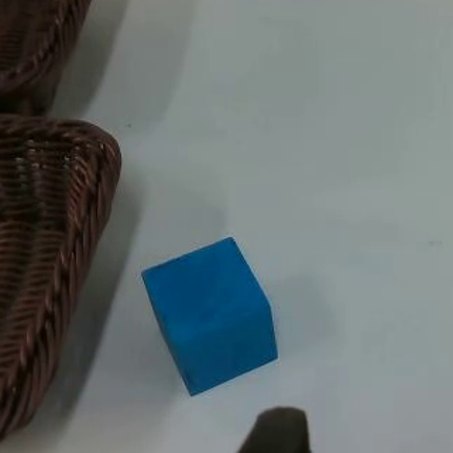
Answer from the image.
What's the minimum gripper opening that fits around the blue cube?
5.1 centimeters

